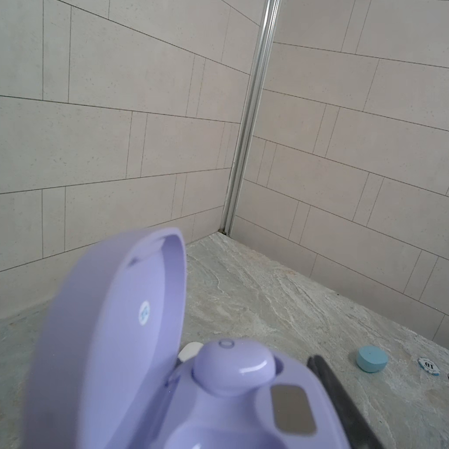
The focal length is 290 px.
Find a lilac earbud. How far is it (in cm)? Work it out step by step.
Position in the image: (234, 366)
Edges: (193, 367), (275, 367)
Apparent size = 275 - 193 = 82 px
True size: about 2.2 cm
Distance = focal length * true size / apparent size = 290 * 2.2 / 82 = 7.8 cm
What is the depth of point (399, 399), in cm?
50.8
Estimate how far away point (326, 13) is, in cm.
75.2
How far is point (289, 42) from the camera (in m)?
0.809
